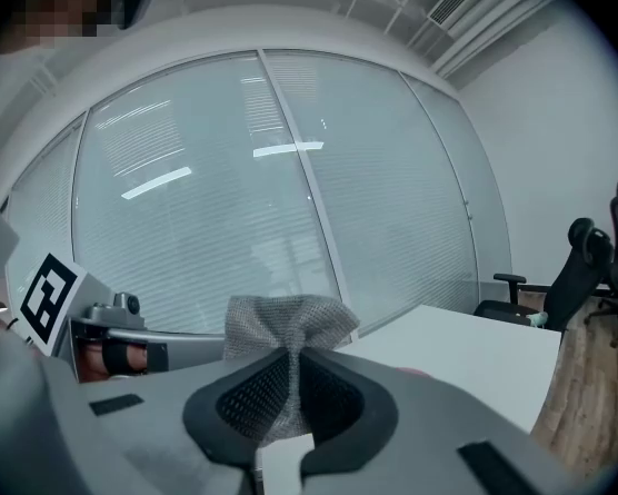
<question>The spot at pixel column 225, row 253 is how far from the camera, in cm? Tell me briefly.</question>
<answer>Around 51.2 centimeters.</answer>
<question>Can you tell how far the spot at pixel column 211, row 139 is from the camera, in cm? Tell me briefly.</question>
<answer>Depth: 52.4 centimeters.</answer>
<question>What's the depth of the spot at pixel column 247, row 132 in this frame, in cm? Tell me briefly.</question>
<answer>It's 56.3 centimeters away.</answer>
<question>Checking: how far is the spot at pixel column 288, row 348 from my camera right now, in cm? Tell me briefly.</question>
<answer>9.7 centimeters, roughly.</answer>
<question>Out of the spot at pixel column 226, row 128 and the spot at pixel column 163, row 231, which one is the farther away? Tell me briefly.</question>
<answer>I'd go with the spot at pixel column 226, row 128.</answer>
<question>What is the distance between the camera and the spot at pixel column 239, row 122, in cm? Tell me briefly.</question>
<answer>It's 55.8 centimeters away.</answer>
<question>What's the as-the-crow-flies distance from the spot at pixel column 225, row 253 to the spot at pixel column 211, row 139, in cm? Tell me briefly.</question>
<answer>My estimate is 44.1 centimeters.</answer>
